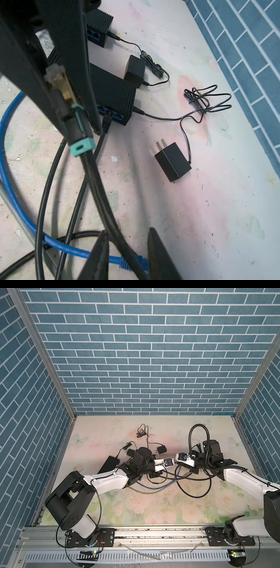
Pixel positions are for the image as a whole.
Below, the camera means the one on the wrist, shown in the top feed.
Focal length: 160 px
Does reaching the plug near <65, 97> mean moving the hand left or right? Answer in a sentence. In this image, the plug near <65, 97> sits on the gripper's left.
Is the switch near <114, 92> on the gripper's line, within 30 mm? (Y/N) N.
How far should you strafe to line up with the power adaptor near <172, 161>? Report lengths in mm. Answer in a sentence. The TCP must translate sideways to align with the power adaptor near <172, 161>, by 74 mm right.
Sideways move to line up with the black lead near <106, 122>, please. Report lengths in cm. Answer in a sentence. Compared with the fingertips, the black lead near <106, 122> sits off to the side by 2.7 cm left.
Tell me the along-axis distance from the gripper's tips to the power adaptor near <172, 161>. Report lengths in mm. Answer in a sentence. The approach depth from the fingertips to the power adaptor near <172, 161> is about 148 mm.
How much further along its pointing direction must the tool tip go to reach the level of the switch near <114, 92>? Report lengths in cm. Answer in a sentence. Depth-wise, along the approach, the switch near <114, 92> lies in front of the fingers by 20.4 cm.
